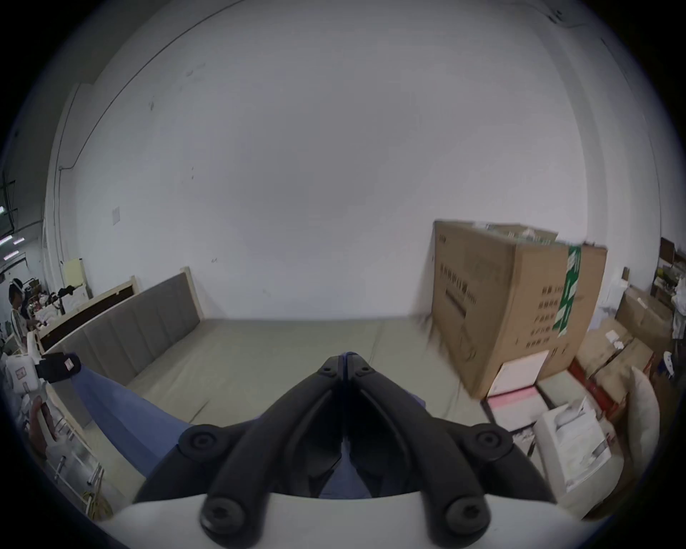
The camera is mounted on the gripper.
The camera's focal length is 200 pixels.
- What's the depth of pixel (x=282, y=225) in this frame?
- 98.5 cm
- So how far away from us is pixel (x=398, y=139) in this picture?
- 79.5 cm
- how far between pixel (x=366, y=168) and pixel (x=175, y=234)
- 127.7 cm
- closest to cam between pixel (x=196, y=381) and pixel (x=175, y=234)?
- Pixel (x=196, y=381)
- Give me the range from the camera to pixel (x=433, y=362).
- 68.5 cm
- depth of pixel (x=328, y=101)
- 75.9 cm
